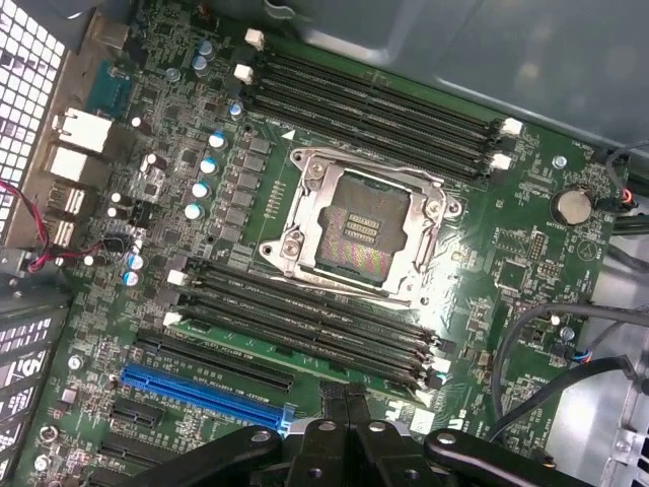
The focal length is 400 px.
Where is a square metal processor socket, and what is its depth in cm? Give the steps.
Location: (359, 237)
Edges: (345, 293), (375, 163)
Apparent span = sqrt((375 - 345)**2 + (293 - 163)**2) = 133 px
Physical span ~ 7.6 cm
Distance from the camera = focal length * physical span / apparent span = 400 * 7.6 / 133 = 22.9 cm
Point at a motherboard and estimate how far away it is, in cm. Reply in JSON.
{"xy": [314, 218], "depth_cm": 22.0}
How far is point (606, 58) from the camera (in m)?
0.163
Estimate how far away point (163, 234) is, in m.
0.225
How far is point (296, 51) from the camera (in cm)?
22.8
